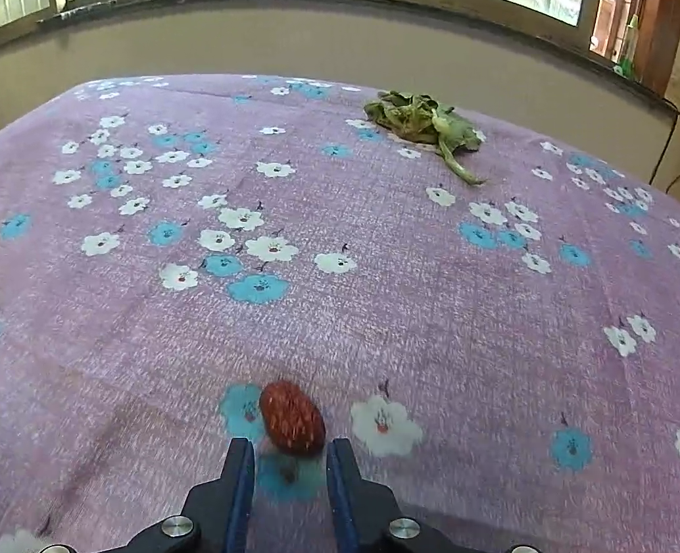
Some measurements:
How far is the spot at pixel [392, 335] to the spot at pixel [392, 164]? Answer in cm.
17 cm
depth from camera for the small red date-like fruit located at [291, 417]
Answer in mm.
126 mm
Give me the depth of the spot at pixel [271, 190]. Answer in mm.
257 mm
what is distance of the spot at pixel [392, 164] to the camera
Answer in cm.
30 cm
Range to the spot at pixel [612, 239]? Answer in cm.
28 cm
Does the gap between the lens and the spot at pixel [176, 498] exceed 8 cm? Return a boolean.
true
